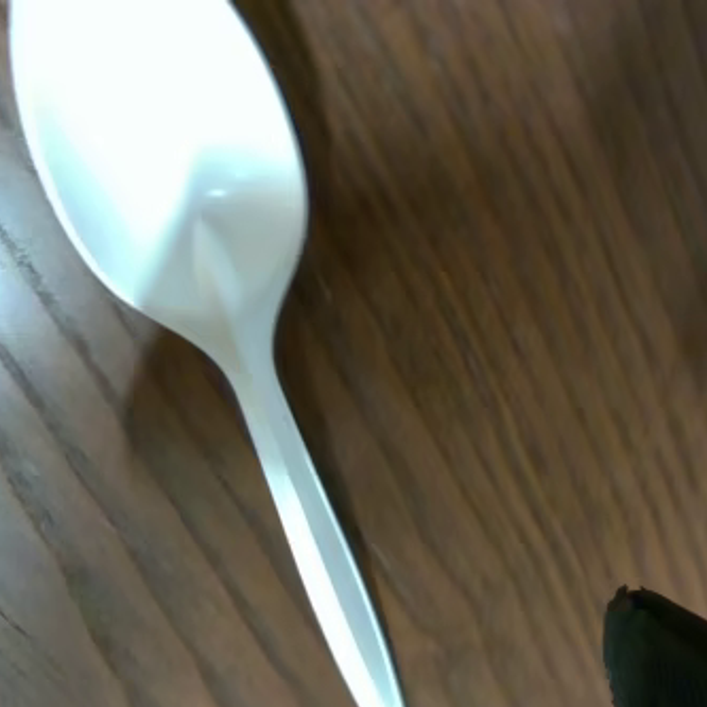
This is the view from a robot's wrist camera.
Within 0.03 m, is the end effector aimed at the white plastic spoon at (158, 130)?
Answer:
No
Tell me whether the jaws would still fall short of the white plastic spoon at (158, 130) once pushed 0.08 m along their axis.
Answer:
No
